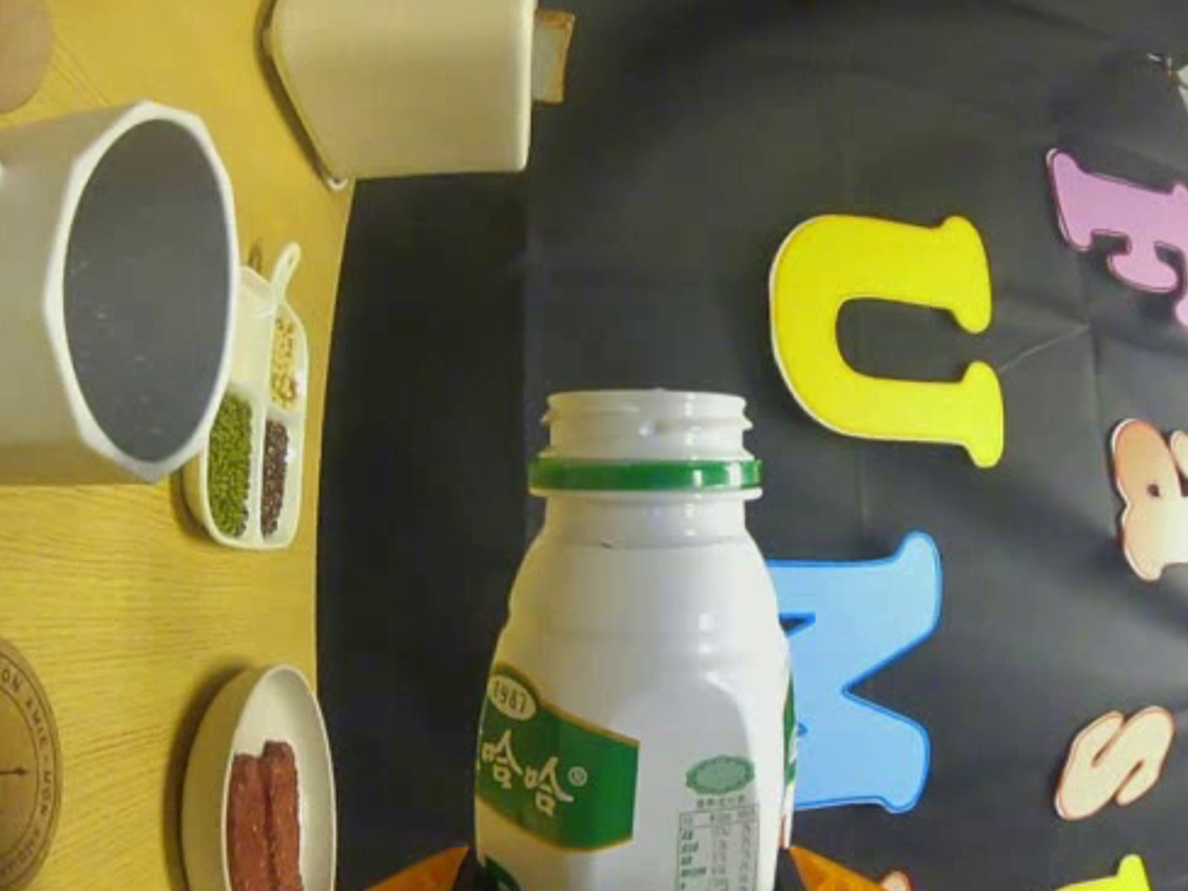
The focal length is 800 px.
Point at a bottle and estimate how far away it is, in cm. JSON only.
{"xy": [636, 707], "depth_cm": 10.8}
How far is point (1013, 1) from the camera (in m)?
0.89
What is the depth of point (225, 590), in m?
0.40
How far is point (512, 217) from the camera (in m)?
0.81
